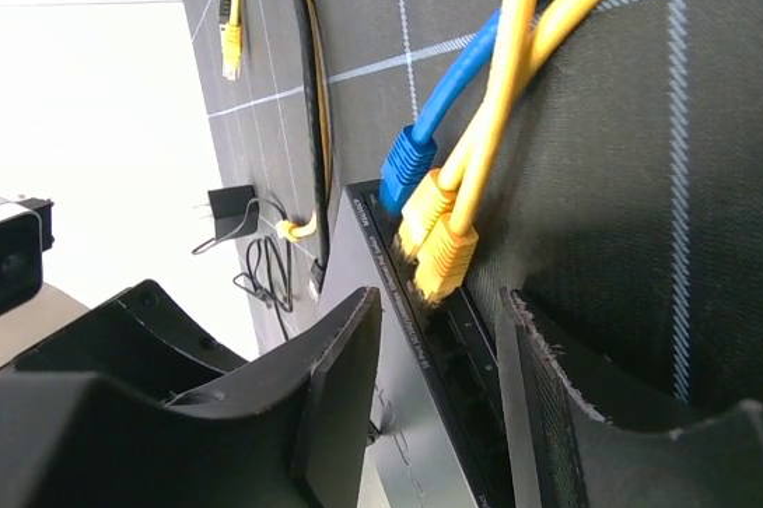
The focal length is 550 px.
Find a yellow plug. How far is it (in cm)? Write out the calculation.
Position in the image: (231, 32)
Edge pixels: (231, 24), (231, 80)
Size in pixels = 80 - 24 = 56 px
Real size ≈ 4.3 cm
Distance = focal length × real size / size in pixels = 550 × 4.3 / 56 = 42.2 cm
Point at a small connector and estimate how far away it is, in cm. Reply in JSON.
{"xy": [409, 161], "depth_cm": 15.9}
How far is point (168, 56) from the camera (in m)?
0.828
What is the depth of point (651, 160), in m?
0.100
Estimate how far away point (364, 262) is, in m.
0.180
